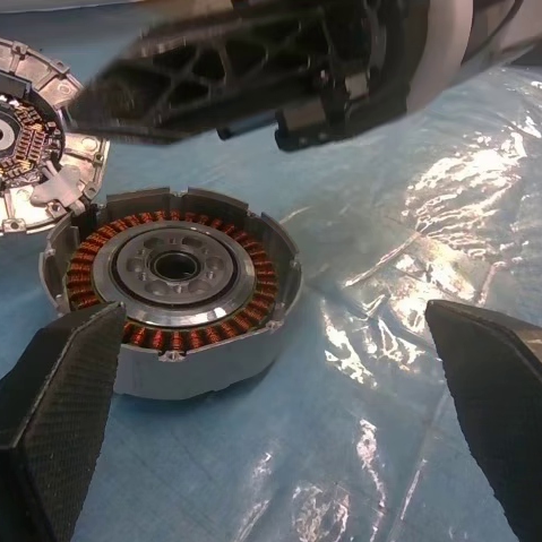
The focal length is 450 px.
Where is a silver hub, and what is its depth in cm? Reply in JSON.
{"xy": [177, 266], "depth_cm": 17.4}
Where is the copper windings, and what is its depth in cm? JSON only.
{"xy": [264, 292], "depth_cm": 16.6}
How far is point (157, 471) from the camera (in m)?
0.150
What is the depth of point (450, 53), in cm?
12.3
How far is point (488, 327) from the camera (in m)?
0.081
